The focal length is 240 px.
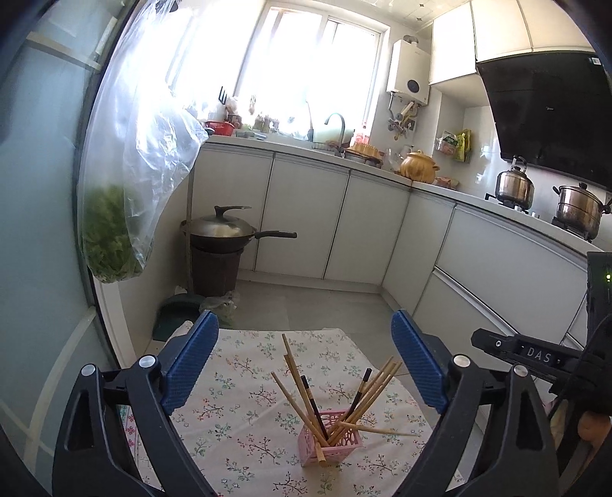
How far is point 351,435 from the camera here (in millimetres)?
280

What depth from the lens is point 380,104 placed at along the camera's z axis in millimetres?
1548

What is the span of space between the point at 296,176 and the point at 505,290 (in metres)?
1.066

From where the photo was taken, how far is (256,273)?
1319 millimetres

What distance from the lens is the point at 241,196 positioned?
1.133m

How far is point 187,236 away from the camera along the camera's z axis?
828 millimetres

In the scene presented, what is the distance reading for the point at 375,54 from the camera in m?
1.482

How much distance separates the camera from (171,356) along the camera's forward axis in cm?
6.9

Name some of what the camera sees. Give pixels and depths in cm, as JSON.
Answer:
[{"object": "pink basket", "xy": [330, 439], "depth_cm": 28.6}, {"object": "floral tablecloth", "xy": [245, 421], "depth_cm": 34.2}, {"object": "lidded wok", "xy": [226, 230], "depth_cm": 91.4}]

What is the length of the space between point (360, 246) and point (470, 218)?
66.3 cm

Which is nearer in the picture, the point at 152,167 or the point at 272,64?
the point at 152,167

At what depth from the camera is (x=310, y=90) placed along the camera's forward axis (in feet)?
5.101

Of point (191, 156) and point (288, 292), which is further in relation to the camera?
point (288, 292)

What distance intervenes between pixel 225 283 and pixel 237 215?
358 mm

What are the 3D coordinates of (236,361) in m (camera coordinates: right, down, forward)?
(-0.157, 0.252, 0.475)

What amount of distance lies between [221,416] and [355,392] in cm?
29.8

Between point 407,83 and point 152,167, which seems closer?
point 152,167

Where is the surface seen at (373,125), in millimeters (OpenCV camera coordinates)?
(523, -979, 1614)
